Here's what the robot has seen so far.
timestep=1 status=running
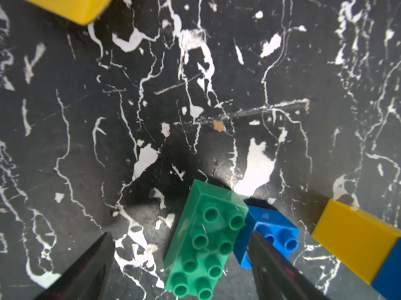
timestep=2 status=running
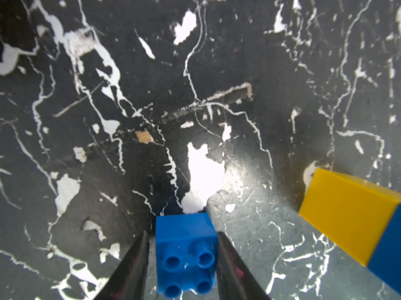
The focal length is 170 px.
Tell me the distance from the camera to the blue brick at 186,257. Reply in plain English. Depth: 8.5cm.
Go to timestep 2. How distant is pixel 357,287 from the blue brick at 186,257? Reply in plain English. About 16.1cm.
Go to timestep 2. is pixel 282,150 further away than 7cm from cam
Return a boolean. True
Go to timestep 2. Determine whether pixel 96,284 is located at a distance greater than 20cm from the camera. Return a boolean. False
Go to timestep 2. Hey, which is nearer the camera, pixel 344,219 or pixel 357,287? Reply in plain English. Going with pixel 344,219.
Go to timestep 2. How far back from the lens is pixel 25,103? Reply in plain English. 6.8cm or so.
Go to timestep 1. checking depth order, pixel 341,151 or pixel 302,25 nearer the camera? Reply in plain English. Pixel 302,25.
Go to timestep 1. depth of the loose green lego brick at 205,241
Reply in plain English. 9.5cm.
